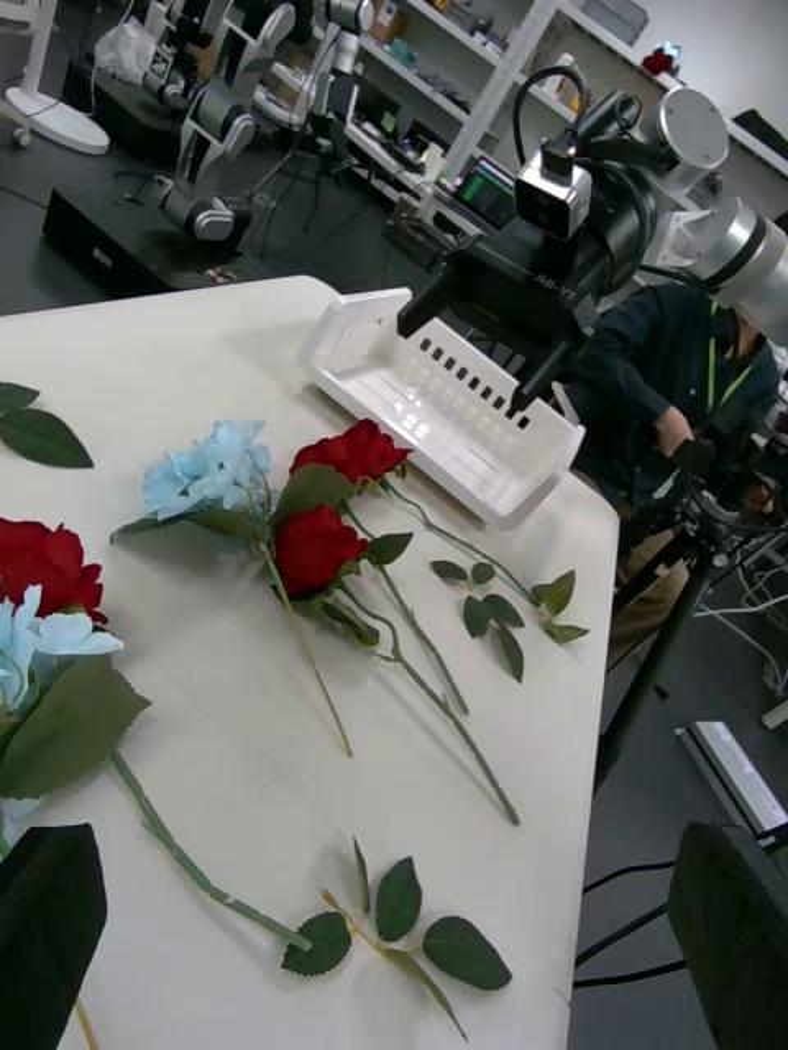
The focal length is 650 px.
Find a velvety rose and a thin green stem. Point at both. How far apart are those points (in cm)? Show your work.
Velvety rose: pixel (307, 552), depth: about 53.9 cm
Thin green stem: pixel (406, 611), depth: about 63.7 cm
Gap in the image plane: about 10.5 cm
Depth gap = 63.7 - 53.9 = 9.8 cm
Total distance = sqrt(gap in the image plane^2 + depth gap^2) = sqrt(10.5^2 + 9.8^2) = 14.4 cm
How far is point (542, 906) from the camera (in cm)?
47.4
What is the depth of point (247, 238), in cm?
319.5
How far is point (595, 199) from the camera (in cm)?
46.1
